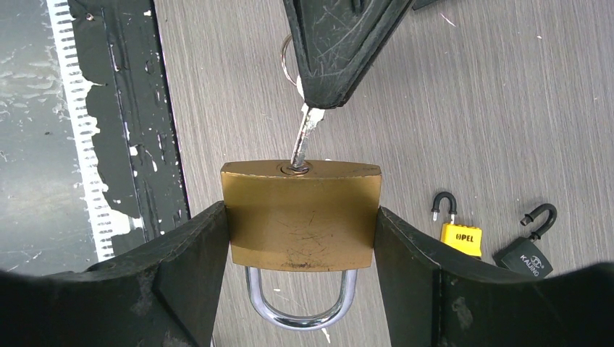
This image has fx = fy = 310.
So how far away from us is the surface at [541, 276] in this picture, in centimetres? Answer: 39.5 centimetres
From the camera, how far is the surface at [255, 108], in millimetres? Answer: 409 millimetres
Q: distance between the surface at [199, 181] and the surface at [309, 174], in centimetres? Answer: 31.9 centimetres
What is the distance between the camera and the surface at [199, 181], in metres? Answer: 0.412 metres
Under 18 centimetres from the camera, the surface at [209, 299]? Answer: Yes
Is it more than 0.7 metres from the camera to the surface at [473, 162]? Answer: No
